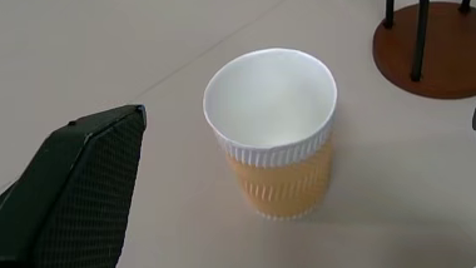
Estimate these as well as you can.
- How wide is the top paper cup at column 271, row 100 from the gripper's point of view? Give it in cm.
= 7.0
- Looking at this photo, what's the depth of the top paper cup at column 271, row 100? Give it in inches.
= 11.6
